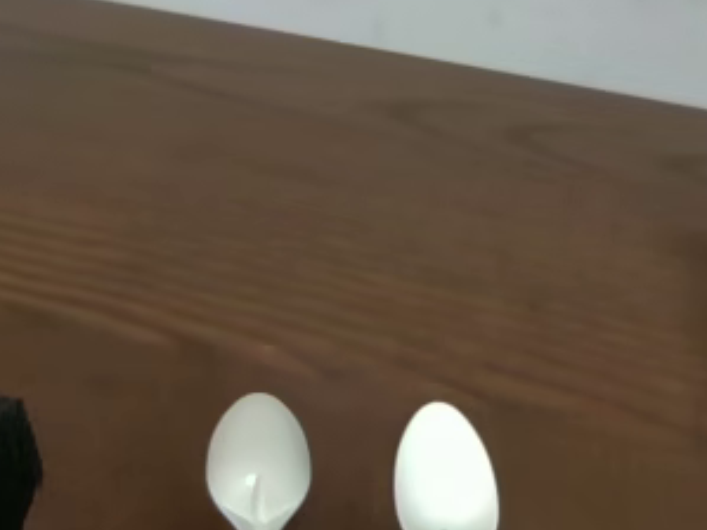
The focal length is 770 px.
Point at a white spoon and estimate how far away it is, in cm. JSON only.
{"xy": [261, 453], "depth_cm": 27.9}
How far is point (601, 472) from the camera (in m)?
0.304
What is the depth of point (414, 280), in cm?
38.7
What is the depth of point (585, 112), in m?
0.584
